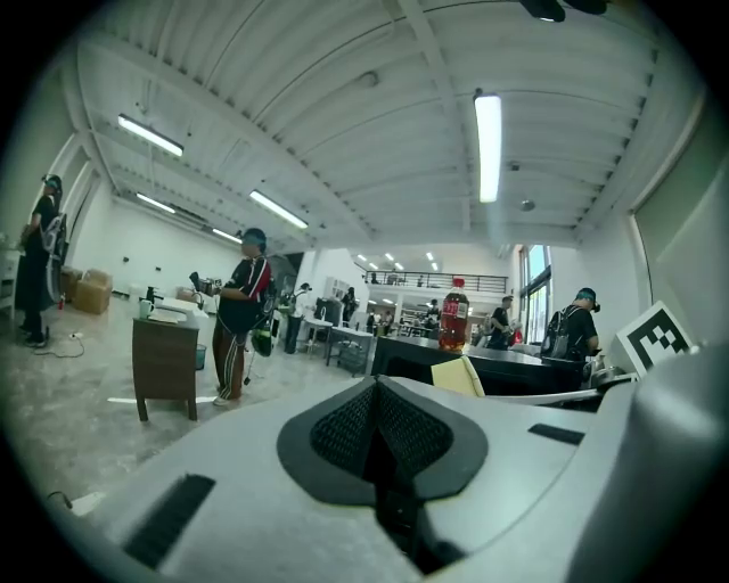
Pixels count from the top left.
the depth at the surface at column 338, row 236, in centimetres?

393.8 centimetres

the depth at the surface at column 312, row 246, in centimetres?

427.8 centimetres

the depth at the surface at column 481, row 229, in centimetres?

250.1 centimetres

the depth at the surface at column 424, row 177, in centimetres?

186.6 centimetres

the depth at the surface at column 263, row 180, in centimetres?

225.9 centimetres

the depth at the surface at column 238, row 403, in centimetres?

120.7 centimetres

